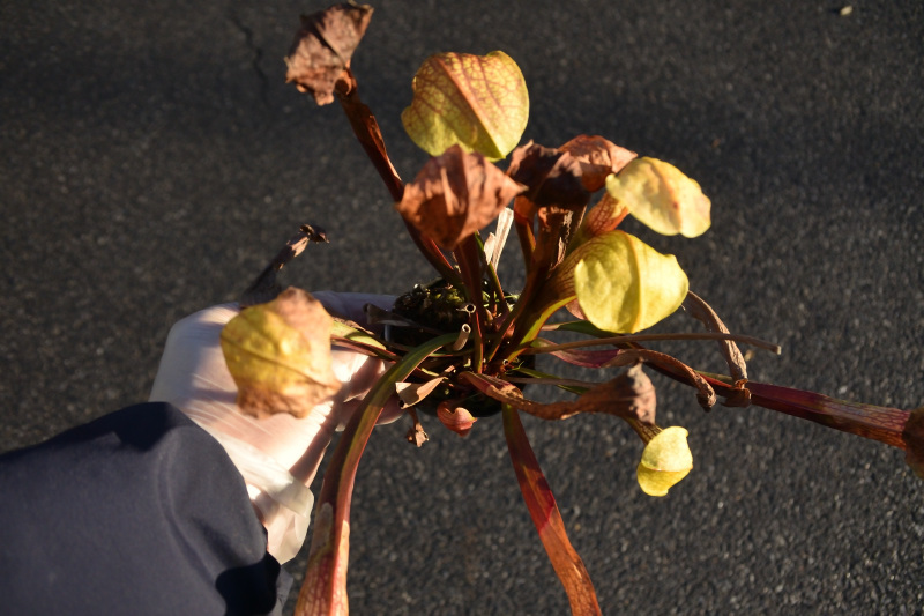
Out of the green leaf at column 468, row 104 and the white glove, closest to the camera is the green leaf.
